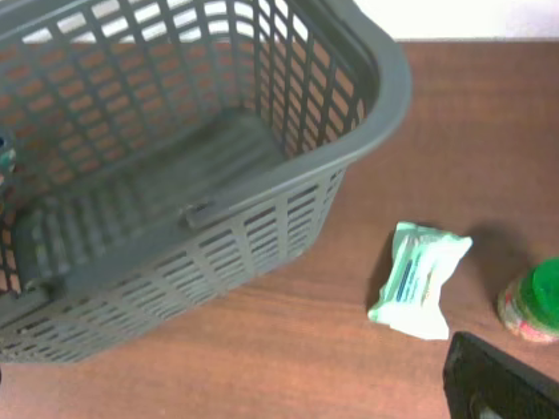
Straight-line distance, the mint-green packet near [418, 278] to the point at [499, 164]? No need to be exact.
21 cm
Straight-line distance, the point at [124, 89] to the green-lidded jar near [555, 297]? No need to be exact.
48 cm
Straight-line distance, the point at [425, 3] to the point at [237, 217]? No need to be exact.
51 cm
